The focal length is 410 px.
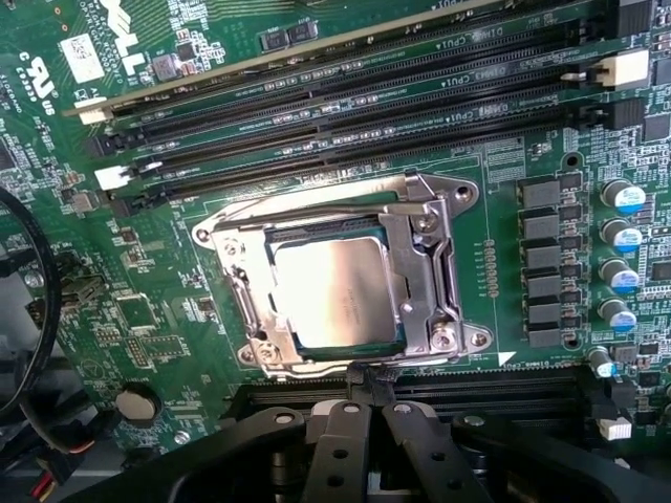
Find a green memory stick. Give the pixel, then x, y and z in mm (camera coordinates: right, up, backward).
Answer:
[282, 59], at (-16, 58, -121)

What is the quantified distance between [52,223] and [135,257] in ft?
0.12

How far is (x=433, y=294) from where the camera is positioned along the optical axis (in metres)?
0.14

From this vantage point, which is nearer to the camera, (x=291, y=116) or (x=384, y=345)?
(x=291, y=116)

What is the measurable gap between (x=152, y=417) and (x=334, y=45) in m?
0.18

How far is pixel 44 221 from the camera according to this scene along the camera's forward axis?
16.7cm

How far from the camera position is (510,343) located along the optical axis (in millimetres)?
152

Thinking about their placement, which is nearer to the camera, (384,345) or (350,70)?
(350,70)

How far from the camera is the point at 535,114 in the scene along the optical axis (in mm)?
116

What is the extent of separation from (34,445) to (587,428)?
0.946 feet

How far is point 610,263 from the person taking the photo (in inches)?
5.17

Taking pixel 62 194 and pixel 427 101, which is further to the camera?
pixel 62 194

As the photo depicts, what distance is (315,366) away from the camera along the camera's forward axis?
0.17m

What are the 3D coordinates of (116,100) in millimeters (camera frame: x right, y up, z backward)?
(-59, 42, -111)

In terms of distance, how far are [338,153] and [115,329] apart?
13.1cm

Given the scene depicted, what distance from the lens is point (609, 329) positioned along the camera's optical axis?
143 millimetres

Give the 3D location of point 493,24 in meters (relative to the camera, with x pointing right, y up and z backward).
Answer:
(0.043, 0.062, -0.110)

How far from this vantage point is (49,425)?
224mm
